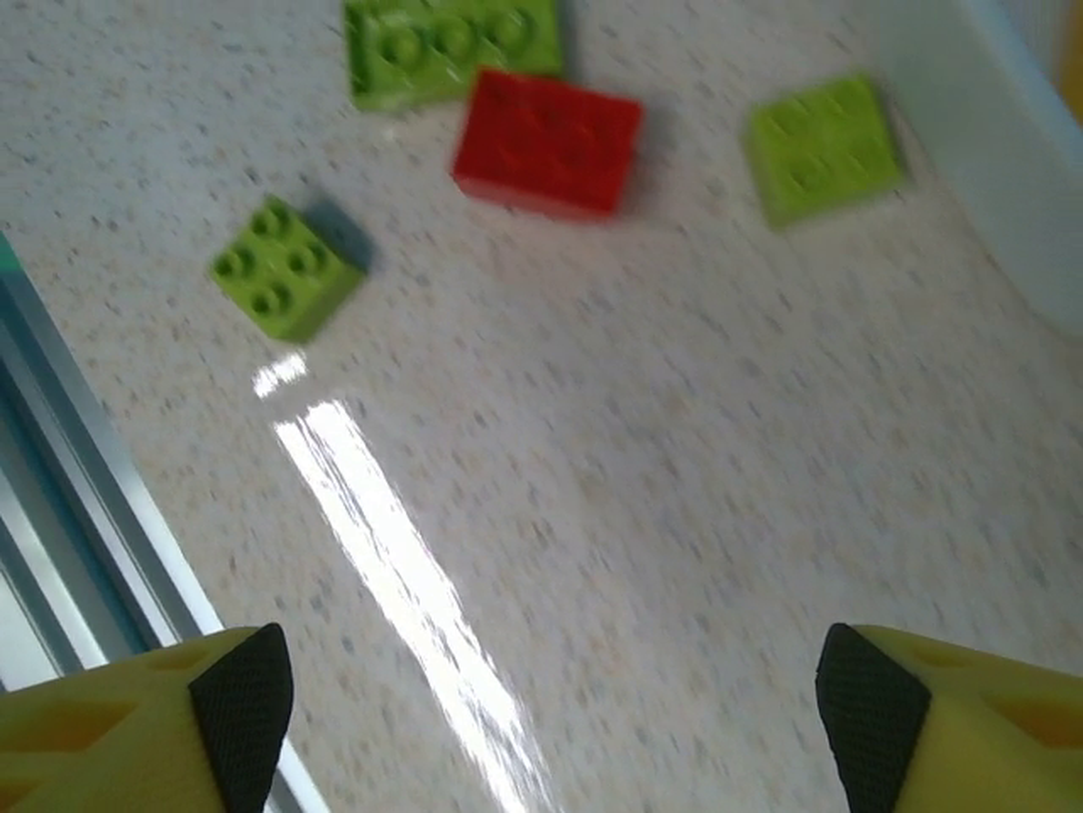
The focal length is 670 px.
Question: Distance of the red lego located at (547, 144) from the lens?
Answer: 180 millimetres

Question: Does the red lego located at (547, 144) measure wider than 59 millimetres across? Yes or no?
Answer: no

